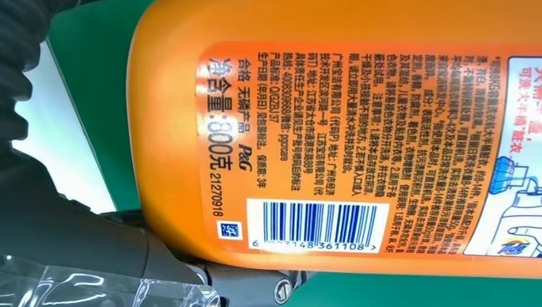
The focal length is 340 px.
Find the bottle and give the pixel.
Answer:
(376,136)

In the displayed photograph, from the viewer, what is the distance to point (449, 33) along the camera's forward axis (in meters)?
0.08

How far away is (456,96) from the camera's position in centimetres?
7.7

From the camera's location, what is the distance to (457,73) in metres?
0.08

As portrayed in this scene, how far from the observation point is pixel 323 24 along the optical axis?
0.08 m

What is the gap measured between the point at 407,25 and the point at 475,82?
2.0 cm

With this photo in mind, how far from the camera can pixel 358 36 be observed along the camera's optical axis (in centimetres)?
7.8

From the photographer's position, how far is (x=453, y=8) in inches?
3.05

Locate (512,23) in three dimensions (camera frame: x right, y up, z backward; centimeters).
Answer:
(5.3, 2.8, -7.6)

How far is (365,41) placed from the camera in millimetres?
78

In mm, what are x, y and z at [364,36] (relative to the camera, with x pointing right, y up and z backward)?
(21, 26, -78)

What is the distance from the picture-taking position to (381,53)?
0.254 ft
